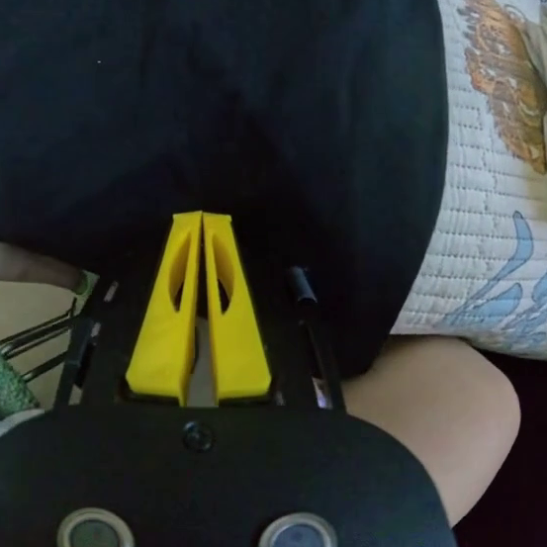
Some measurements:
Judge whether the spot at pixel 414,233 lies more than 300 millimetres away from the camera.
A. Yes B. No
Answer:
B
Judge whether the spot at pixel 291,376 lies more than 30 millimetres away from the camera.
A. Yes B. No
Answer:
A
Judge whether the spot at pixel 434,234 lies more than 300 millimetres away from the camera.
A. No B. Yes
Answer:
A
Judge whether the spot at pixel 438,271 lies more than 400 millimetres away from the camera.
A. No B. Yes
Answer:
A
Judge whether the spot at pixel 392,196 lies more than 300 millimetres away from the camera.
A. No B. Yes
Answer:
A
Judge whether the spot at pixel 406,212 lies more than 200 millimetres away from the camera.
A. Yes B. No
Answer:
B
